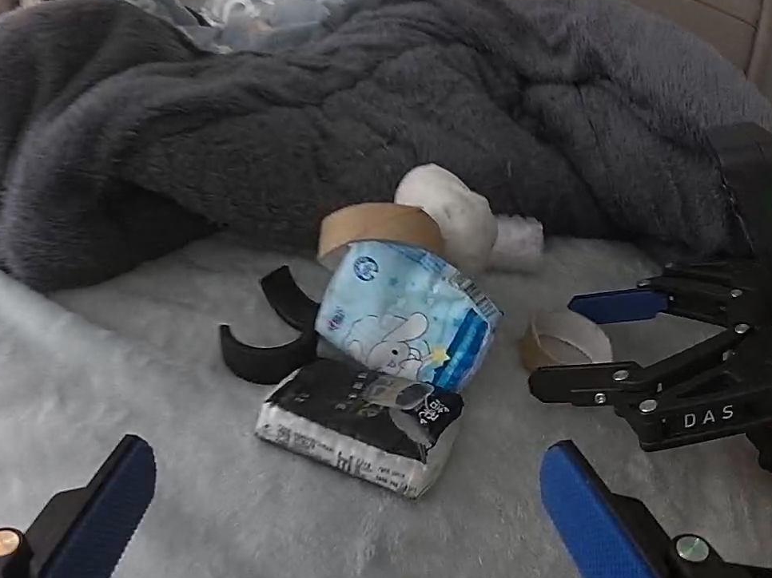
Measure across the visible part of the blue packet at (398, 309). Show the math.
Actual size ≈ 7.6 cm
Opposite edges: (332, 278), (486, 351)
Size in the image = √((486 − 332)² + (351 − 278)²) = 170 px
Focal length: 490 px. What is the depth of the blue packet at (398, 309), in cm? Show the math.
Distance = focal length × actual size / size in the image = 490 × 7.6 / 170 = 21.9 cm
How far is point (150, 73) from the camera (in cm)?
26.3
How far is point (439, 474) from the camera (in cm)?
19.1
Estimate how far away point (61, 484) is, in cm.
16.9
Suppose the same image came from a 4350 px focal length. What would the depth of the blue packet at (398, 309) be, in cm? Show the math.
Distance = focal length × actual size / size in the image = 4350 × 7.6 / 170 = 194.5 cm
